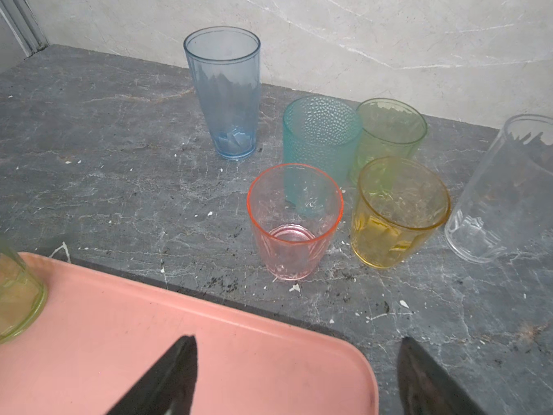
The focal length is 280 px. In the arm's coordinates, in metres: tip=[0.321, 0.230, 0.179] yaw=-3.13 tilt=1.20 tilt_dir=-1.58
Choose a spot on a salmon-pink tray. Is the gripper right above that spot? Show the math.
Salmon-pink tray: pixel (286, 380)
Spot straight below the gripper: (281, 409)
Error right in the picture ≈ 0.003 m
Error up in the picture ≈ 0.018 m
Picture right, in the arm's axes = (cos(yaw), sin(yaw)) = (cos(-3.13), sin(-3.13)) = (-1.000, -0.012)
Picture up, in the arm's axes = (-sin(yaw), cos(yaw)) = (0.012, -1.000)
Move = error right * picture right + error up * picture up = 0.003 * (-1.000, -0.012) + 0.018 * (0.012, -1.000) = (-0.003, -0.018) m
New position = tip + move = (0.321, 0.230) + (-0.003, -0.018) = (0.318, 0.212) m
Length of the move = sqrt((-0.003)^2 + (-0.018)^2) = 0.018 m
Lined up (within 0.02 m)? 0.018 < 0.02, so yes
